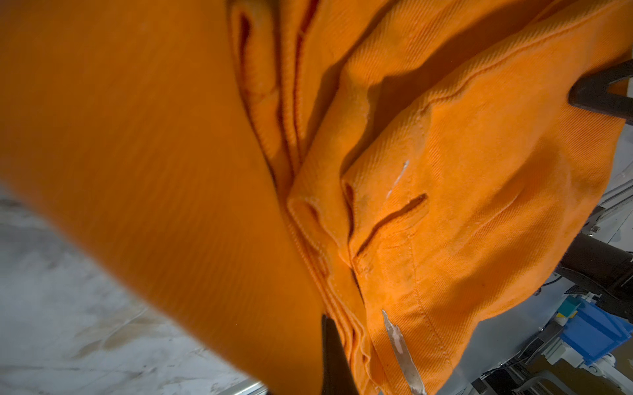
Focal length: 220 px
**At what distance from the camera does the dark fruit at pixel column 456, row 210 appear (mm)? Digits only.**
no dark fruit in view

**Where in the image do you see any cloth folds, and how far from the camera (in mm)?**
column 445, row 205, 156 mm

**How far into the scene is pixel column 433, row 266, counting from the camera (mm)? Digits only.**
186

